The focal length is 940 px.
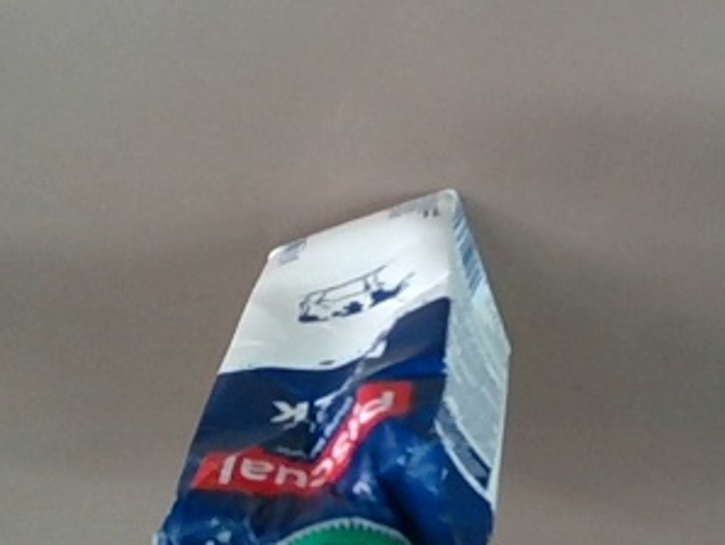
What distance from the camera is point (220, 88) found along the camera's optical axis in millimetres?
337

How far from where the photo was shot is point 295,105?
336 millimetres

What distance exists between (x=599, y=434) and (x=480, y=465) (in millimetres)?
184

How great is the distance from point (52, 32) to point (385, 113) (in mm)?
117

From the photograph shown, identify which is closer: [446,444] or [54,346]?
[446,444]

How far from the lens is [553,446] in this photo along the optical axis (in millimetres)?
371

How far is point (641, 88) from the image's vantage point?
0.324 m

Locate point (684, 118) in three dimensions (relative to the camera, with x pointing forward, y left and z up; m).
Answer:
(0.326, -0.115, 0.055)

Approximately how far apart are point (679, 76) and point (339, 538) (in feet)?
0.733

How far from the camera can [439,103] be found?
0.332m

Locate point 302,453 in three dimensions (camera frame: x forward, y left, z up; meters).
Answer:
(0.196, 0.012, -0.037)

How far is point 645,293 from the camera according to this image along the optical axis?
1.142 ft

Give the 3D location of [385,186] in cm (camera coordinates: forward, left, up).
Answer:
(34.3, -0.9, 3.1)

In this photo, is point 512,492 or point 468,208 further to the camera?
point 512,492

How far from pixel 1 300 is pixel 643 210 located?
24.2 cm

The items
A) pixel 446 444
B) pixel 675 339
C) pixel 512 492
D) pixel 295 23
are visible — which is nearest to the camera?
pixel 446 444

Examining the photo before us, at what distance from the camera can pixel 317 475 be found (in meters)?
0.188

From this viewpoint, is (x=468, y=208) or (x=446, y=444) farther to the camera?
(x=468, y=208)

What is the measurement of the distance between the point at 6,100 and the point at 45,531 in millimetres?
176

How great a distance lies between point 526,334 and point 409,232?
0.259ft

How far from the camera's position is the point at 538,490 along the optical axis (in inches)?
14.86

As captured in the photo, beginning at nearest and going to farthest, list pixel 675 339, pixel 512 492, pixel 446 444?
pixel 446 444, pixel 675 339, pixel 512 492

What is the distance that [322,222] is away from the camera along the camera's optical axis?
35.0cm
